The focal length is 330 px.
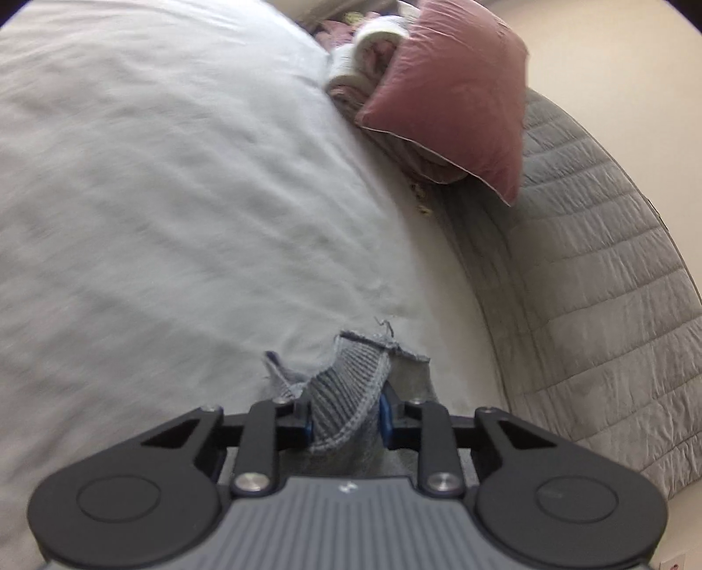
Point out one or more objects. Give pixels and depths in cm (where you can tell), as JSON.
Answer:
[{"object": "pale wrinkled bed sheet", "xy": [175, 197], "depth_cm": 20.1}, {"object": "dusty pink square cushion", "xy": [453, 101], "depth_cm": 54.8}, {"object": "ribbed knit hem", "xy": [345, 407]}]

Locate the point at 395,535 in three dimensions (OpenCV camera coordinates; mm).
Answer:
(8, 39, 46)

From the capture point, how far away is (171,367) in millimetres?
152

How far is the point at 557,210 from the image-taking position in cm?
74.2

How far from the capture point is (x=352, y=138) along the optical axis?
2.034 ft

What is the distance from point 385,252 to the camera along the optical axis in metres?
0.463

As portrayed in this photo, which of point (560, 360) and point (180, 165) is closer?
point (180, 165)

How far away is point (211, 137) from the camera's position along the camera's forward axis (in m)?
0.260

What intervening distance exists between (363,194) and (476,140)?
1.013 ft

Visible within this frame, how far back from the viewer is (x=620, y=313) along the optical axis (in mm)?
570

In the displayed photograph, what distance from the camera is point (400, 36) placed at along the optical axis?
1.871 feet

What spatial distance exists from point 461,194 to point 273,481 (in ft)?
3.261

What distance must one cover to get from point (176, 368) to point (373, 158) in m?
0.643

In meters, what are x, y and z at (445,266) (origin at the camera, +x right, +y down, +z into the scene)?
(0.208, -0.085, 0.671)

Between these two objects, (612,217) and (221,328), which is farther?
(612,217)

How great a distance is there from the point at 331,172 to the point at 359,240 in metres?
0.115

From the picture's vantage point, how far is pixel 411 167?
828 mm

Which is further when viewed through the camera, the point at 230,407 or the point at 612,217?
the point at 612,217
